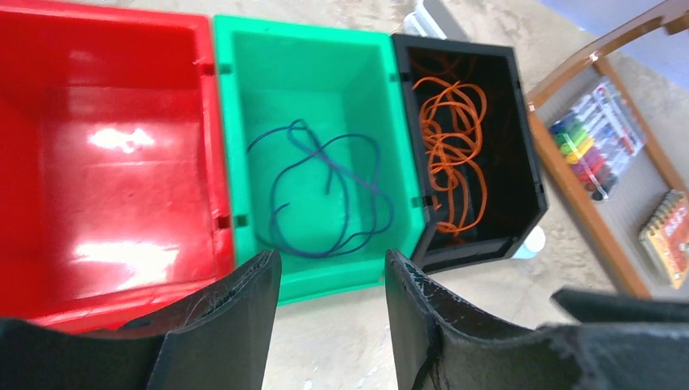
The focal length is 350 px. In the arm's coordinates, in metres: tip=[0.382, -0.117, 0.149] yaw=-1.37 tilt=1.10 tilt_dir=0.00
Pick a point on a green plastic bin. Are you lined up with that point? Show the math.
Green plastic bin: pixel (312, 73)
Going straight down, the gripper lands at: (274, 268)
Error right in the image ~ 0.014 m
Error up in the image ~ 0.146 m
Image right, in the arm's axes = (cos(yaw), sin(yaw)) = (cos(-1.37), sin(-1.37)) = (0.199, -0.980)
Image up, in the arm's axes = (-sin(yaw), cos(yaw)) = (0.980, 0.199)
Move = error right * image right + error up * image up = 0.014 * (0.199, -0.980) + 0.146 * (0.980, 0.199) = (0.146, 0.015) m
New position = tip + move = (0.382, -0.117) + (0.146, 0.015) = (0.528, -0.102) m
Length of the move = sqrt(0.146**2 + 0.015**2) = 0.147 m
Lined up (within 0.02 m)? 0.147 >= 0.02, so no
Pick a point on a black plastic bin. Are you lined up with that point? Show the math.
Black plastic bin: pixel (479, 64)
Going straight down, the gripper lands at: (274, 268)
Error right in the image ~ 0.154 m
Error up in the image ~ 0.170 m
Image right, in the arm's axes = (cos(yaw), sin(yaw)) = (cos(-1.37), sin(-1.37)) = (0.199, -0.980)
Image up, in the arm's axes = (-sin(yaw), cos(yaw)) = (0.980, 0.199)
Move = error right * image right + error up * image up = 0.154 * (0.199, -0.980) + 0.170 * (0.980, 0.199) = (0.197, -0.117) m
New position = tip + move = (0.382, -0.117) + (0.197, -0.117) = (0.579, -0.234) m
Length of the move = sqrt(0.197**2 + (-0.117)**2) = 0.229 m
Lined up (within 0.02 m)? 0.229 >= 0.02, so no
